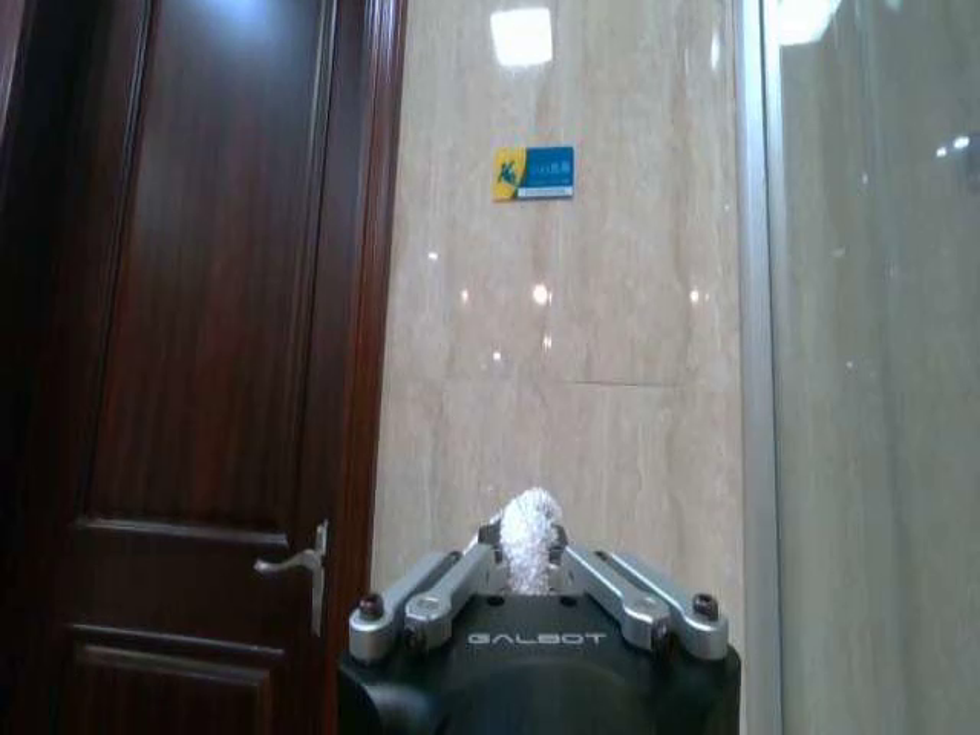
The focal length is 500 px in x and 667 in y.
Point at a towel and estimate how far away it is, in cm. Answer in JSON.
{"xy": [530, 544], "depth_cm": 19.2}
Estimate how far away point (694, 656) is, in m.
0.127
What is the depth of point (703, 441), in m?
0.680
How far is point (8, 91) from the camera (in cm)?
91.3
